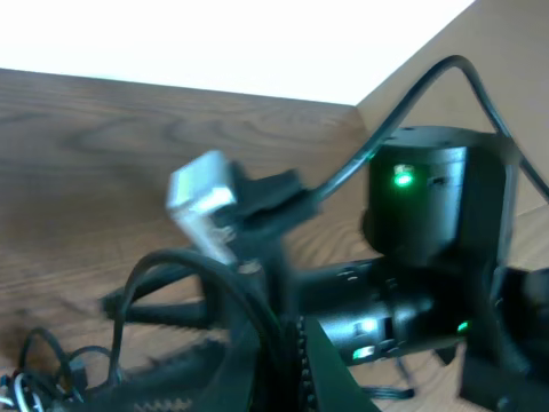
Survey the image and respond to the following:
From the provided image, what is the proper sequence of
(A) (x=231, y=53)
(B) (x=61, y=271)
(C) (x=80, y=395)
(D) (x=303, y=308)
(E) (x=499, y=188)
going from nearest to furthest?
(E) (x=499, y=188) → (D) (x=303, y=308) → (C) (x=80, y=395) → (B) (x=61, y=271) → (A) (x=231, y=53)

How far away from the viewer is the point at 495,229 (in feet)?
0.52

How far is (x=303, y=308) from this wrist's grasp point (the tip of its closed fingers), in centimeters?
9.7

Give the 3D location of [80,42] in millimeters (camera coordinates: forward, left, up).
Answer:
(463, 241, 202)

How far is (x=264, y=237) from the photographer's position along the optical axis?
0.490 ft

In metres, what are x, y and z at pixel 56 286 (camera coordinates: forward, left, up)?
(0.383, 0.223, -0.083)

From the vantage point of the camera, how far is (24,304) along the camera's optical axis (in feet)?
1.18

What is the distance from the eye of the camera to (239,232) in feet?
0.48

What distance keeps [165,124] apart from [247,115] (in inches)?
6.85

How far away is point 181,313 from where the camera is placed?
234 millimetres

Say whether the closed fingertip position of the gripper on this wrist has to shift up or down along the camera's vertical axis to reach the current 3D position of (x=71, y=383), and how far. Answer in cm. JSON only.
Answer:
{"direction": "down", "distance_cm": 13.3}

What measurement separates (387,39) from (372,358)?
2.337ft

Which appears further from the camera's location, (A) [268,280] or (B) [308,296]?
(B) [308,296]

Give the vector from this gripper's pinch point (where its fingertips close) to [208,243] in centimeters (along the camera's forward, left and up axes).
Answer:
(5.8, 2.8, 1.9)

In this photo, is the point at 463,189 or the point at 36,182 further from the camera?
the point at 36,182

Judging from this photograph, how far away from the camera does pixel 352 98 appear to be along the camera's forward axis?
92.5 cm

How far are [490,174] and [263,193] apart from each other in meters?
0.10

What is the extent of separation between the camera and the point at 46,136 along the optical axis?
0.44 meters

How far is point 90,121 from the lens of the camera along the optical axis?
488 millimetres

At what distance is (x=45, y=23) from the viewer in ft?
1.38

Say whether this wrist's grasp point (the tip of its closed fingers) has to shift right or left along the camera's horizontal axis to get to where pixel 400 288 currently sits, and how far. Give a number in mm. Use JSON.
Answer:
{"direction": "right", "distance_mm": 64}

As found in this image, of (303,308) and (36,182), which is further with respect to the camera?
(36,182)

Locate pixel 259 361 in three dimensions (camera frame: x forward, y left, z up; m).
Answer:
(0.074, 0.003, -0.031)

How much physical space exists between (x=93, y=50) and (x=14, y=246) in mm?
264

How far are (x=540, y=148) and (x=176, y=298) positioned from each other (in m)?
0.69

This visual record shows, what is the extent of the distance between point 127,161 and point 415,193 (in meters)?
0.42

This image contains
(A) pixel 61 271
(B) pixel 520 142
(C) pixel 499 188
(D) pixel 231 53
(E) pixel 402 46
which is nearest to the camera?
(C) pixel 499 188
